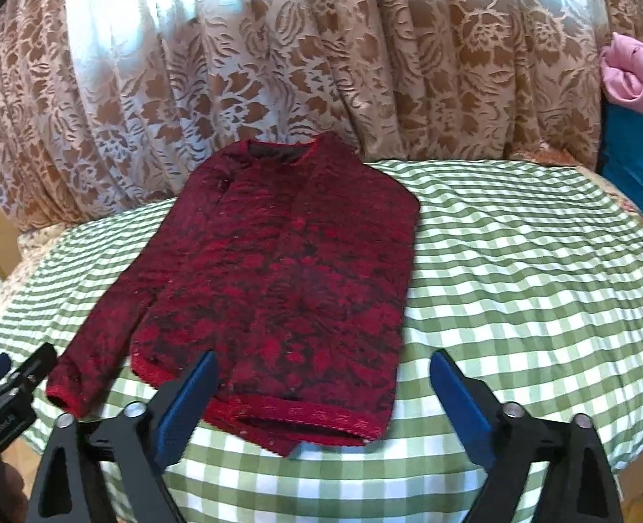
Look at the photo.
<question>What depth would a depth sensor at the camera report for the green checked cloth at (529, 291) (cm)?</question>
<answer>22</answer>
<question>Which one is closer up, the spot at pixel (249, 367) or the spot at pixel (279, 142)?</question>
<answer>spot at pixel (249, 367)</answer>
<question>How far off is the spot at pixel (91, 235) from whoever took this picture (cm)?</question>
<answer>52</answer>
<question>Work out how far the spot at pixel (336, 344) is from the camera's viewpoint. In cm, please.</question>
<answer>15</answer>
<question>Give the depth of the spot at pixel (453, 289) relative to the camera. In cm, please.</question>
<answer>24</answer>
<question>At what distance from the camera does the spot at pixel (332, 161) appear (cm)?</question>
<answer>40</answer>
